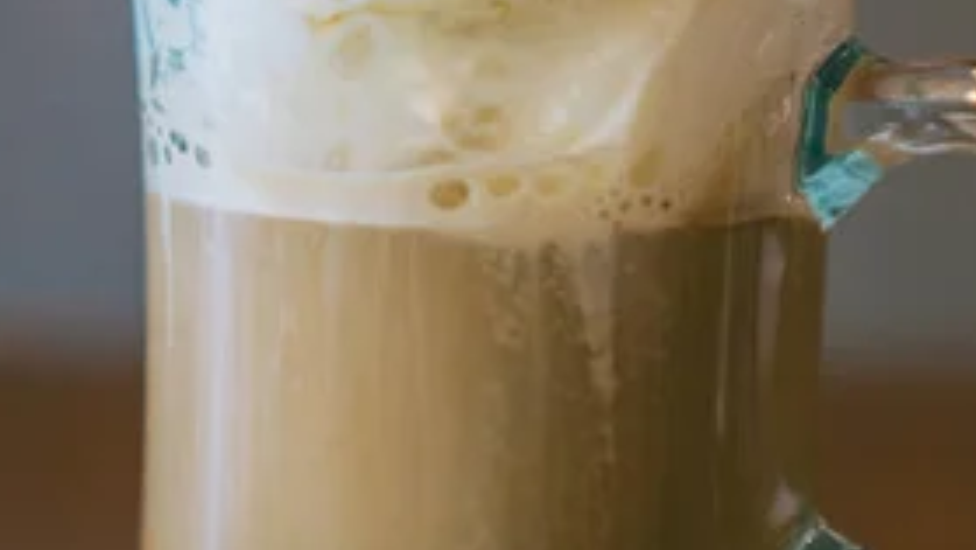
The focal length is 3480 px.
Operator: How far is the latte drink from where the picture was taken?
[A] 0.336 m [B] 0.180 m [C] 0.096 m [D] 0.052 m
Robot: [A]
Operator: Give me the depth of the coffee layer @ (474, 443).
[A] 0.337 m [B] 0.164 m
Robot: [A]
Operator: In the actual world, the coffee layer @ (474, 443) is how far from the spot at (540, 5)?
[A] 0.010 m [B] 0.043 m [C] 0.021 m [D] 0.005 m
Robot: [B]
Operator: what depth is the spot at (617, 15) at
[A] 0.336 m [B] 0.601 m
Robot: [A]
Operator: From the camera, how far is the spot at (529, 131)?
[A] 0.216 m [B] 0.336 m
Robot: [B]
